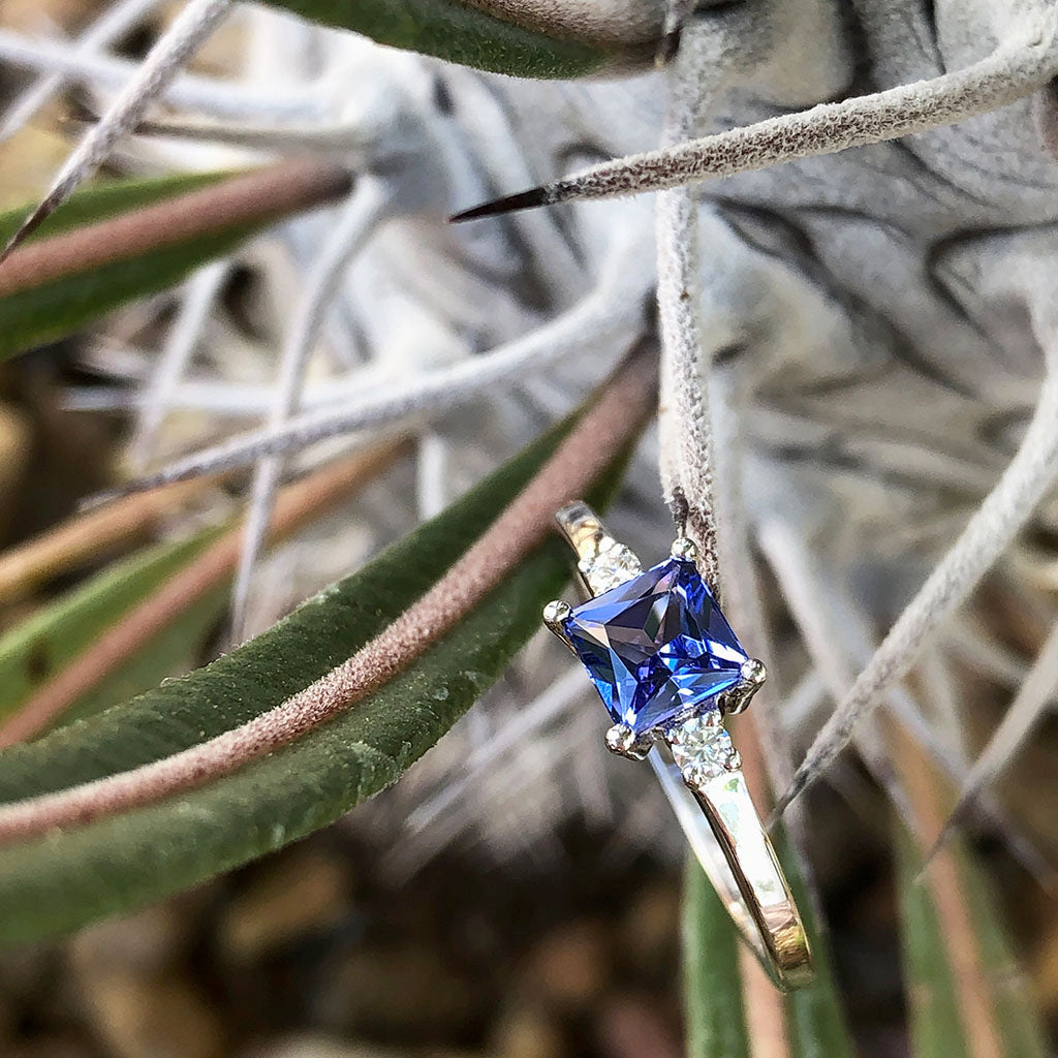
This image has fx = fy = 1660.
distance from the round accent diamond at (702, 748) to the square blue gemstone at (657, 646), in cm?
0.4 cm
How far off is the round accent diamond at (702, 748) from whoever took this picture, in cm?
6.1 cm
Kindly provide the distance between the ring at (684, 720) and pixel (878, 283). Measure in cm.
2.3 cm
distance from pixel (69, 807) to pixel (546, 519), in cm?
2.5 cm
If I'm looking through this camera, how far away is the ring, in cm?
6.2 cm
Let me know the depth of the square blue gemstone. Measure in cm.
6.1 cm
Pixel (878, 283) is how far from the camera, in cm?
7.2 cm
